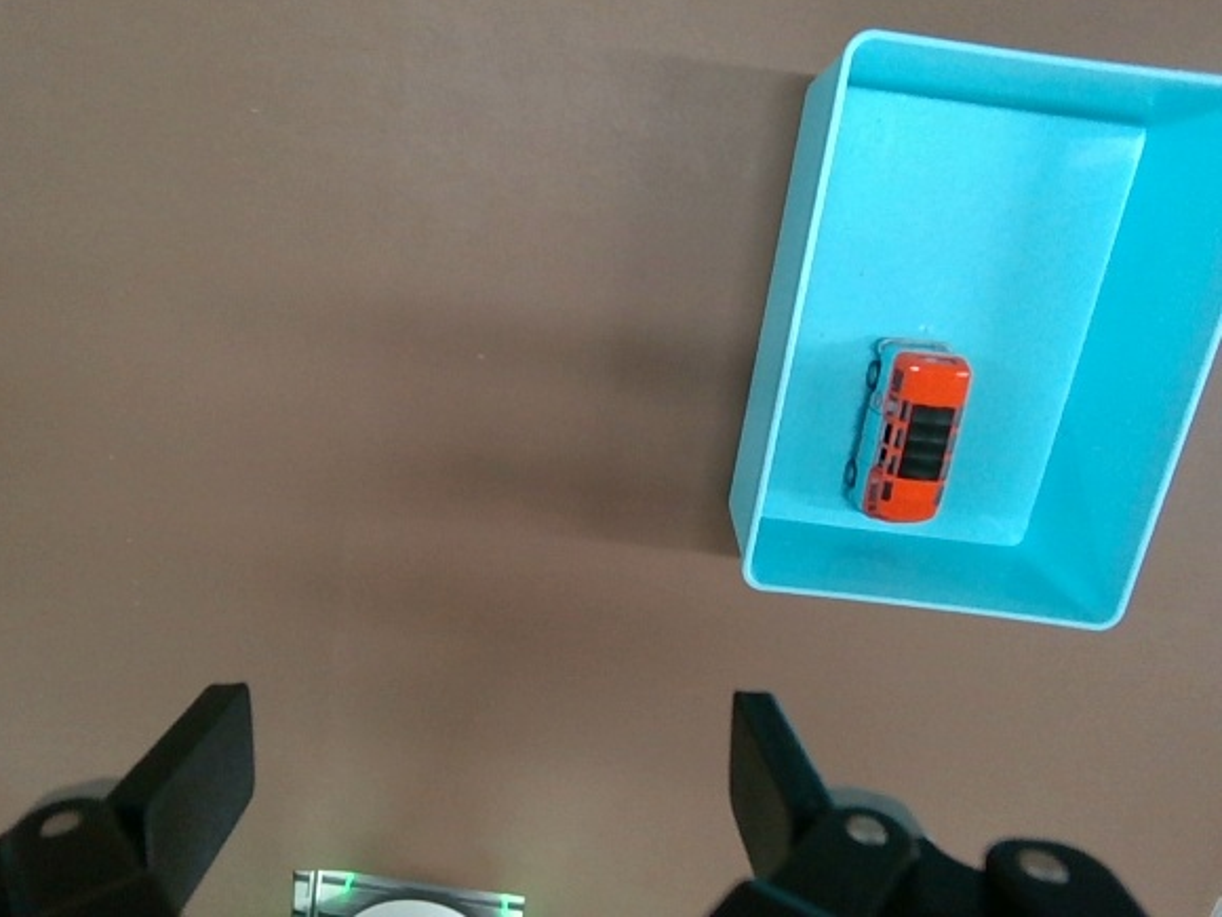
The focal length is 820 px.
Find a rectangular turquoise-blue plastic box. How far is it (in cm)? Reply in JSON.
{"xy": [1003, 205], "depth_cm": 53.3}
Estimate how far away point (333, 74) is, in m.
0.521
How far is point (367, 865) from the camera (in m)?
0.684
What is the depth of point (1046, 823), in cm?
66.1
